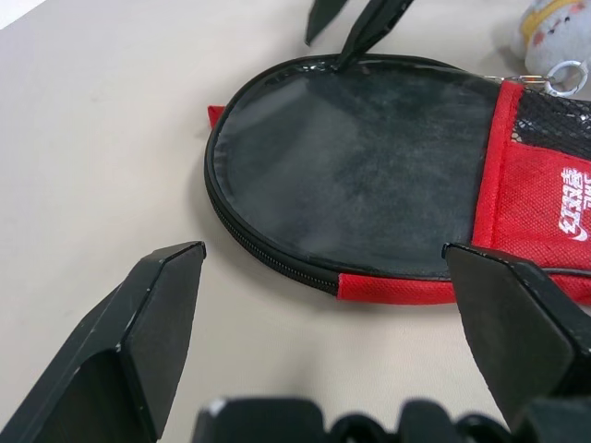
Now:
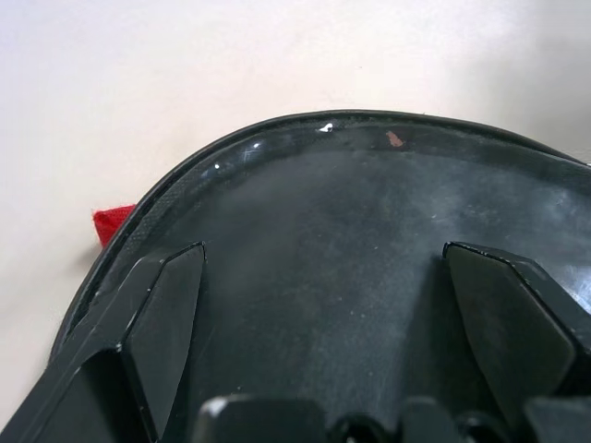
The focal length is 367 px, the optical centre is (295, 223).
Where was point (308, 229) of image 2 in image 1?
[326, 122]
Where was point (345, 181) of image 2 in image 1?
[347, 99]
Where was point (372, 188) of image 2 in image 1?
[362, 103]
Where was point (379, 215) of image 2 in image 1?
[364, 115]
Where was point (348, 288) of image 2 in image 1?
[346, 147]
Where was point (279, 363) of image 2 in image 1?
[312, 176]
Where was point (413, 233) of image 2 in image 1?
[381, 123]
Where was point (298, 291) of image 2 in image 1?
[321, 149]
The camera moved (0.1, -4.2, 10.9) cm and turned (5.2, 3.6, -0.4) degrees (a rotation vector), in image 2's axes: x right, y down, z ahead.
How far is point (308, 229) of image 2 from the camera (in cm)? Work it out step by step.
Match in image 1: (326, 122)
Lens distortion: small
Corrected for the turn = (326, 122) rotated by (-5.2, -3.6, 0.4) degrees = (303, 157)
Disparity in y = 157 - 229 = -72 px
Pixels from centre = 157 - 223 = -66 px
Depth = (focal length * move down - pixels from centre * move ahead) / disparity = (367 * (-4.2) - (-66) * 10.9) / (-72) = (-1541.4 - (-719.4)) / (-72) = -822 / (-72) = 11.4 cm
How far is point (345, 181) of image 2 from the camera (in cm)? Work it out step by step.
Match in image 1: (347, 99)
Lens distortion: small
Corrected for the turn = (347, 99) rotated by (-5.2, -3.6, 0.4) degrees = (323, 136)
Disparity in y = 136 - 181 = -45 px
Pixels from centre = 136 - 223 = -87 px
Depth = (focal length * move down - pixels from centre * move ahead) / disparity = (367 * (-4.2) - (-87) * 10.9) / (-45) = (-1541.4 - (-948.3)) / (-45) = -593.1 / (-45) = 13.2 cm
